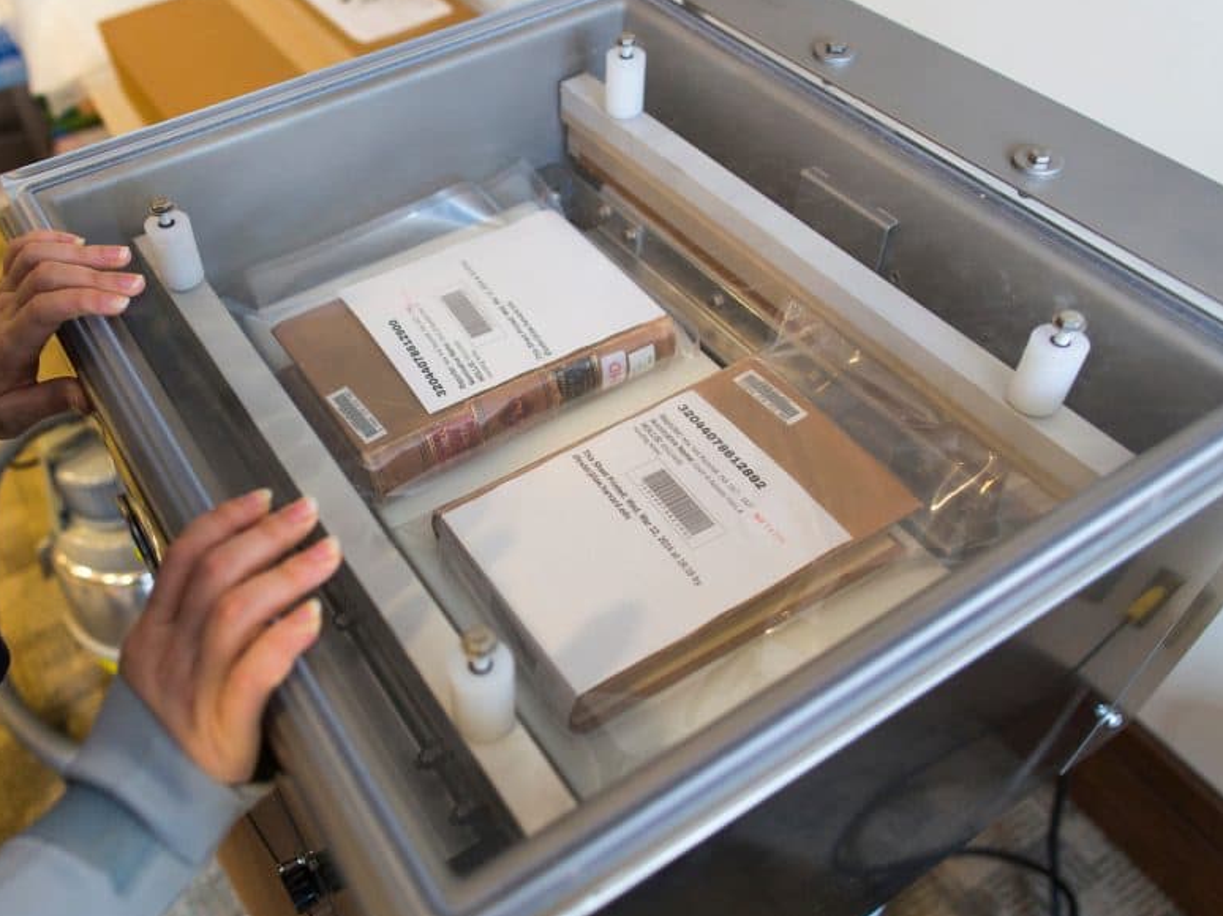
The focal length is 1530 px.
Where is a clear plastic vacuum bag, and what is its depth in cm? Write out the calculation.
Location: (452, 327)
Opposite edges: (272, 359), (645, 292)
Size in the image = √((645 − 272)² + (359 − 292)²) = 379 px
True size ≈ 21.7 cm
Depth = focal length × true size ÷ size in the image = 1530 × 21.7 ÷ 379 = 87.6 cm
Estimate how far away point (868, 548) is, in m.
0.781
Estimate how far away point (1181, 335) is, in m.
0.777
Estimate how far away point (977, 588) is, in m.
0.680
